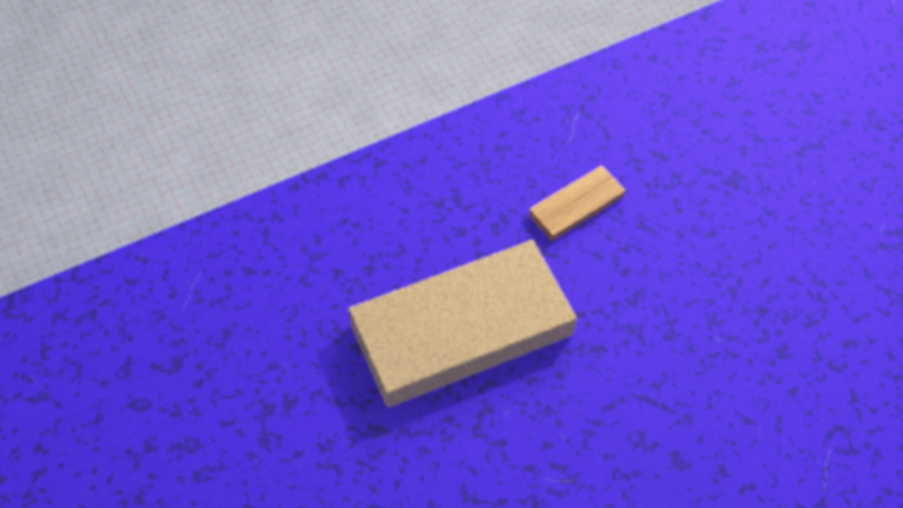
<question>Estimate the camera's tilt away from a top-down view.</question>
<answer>32 degrees.</answer>
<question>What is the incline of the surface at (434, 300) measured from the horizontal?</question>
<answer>0 degrees.</answer>
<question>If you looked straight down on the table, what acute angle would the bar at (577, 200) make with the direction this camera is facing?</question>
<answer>52 degrees.</answer>
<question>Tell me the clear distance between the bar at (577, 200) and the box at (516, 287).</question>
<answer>21mm.</answer>
